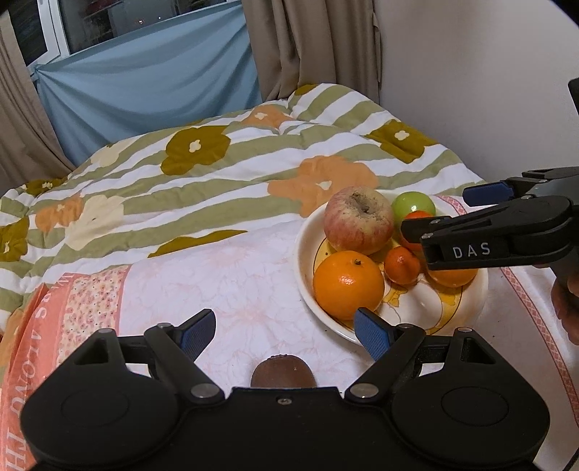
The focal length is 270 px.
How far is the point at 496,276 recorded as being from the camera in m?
0.244

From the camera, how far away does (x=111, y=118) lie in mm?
1083

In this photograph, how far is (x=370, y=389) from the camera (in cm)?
6.2

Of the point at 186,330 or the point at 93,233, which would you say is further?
the point at 93,233

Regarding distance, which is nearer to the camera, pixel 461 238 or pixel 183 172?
pixel 461 238

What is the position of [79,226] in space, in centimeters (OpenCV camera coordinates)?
(-66.9, -8.3, 68.8)

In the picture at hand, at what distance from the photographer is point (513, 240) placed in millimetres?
88

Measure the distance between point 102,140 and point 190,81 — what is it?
1.910 ft

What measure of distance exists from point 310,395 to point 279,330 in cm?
18.5

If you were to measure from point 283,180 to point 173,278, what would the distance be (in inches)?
18.74

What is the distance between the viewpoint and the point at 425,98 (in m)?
0.918

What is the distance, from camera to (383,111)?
883mm

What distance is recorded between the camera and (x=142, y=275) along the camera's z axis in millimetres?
304

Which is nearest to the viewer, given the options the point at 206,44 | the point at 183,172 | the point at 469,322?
the point at 469,322

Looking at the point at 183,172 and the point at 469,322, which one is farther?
the point at 183,172

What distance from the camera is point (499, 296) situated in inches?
8.94

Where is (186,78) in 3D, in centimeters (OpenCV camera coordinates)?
(-49.6, -87.6, 109.4)

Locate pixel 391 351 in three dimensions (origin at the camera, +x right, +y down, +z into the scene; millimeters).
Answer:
(36, 34, 82)

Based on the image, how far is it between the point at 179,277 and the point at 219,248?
61 millimetres

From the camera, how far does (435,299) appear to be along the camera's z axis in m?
0.235

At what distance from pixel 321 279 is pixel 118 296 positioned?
24.7 centimetres

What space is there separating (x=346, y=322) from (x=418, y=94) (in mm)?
1185

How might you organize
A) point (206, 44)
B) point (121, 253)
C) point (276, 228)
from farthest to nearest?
1. point (206, 44)
2. point (121, 253)
3. point (276, 228)
